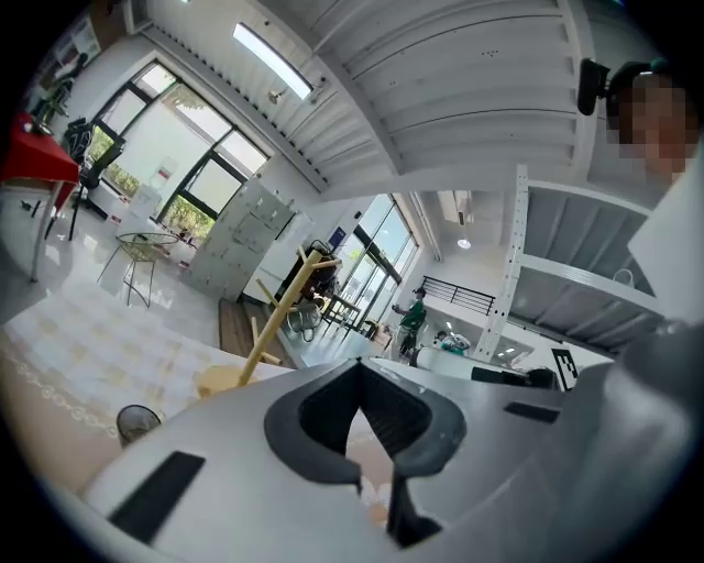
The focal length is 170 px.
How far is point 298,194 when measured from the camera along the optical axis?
9.926 ft

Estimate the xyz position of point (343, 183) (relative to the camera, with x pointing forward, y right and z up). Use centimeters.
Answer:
(284.4, -21.7, 174.5)

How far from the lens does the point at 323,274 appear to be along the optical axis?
308.8cm

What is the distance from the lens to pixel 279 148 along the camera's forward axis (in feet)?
8.001

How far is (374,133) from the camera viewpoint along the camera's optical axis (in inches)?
58.39

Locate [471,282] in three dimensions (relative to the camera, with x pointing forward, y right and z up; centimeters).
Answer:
(593.9, 471.2, -22.7)

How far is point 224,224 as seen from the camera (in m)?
1.991

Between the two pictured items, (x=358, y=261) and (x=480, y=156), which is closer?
(x=480, y=156)

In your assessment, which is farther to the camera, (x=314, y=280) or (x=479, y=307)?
(x=479, y=307)

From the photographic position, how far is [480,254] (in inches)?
236.27

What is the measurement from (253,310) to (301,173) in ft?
8.911

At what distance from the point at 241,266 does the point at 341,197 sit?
215.7 centimetres

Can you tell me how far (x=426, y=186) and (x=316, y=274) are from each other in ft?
7.455

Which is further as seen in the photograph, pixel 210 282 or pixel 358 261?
pixel 358 261

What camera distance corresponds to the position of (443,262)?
7.019 m

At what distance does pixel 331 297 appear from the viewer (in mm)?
3811

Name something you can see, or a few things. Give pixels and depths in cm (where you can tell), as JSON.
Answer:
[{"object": "tree", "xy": [267, 326], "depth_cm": 27.6}, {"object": "dark cup", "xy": [138, 420]}]

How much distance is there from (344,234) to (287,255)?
1.735 meters
